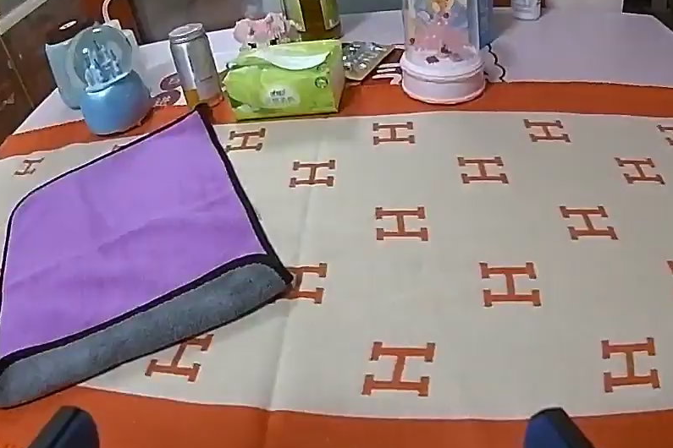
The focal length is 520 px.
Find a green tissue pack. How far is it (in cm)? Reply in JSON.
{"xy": [288, 78], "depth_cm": 58.3}
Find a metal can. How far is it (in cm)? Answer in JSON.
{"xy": [189, 40], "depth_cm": 62.0}
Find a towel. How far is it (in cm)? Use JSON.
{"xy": [141, 249], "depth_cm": 49.4}
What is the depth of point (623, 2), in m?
0.753
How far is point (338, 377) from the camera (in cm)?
36.7
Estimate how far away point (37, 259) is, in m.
0.515
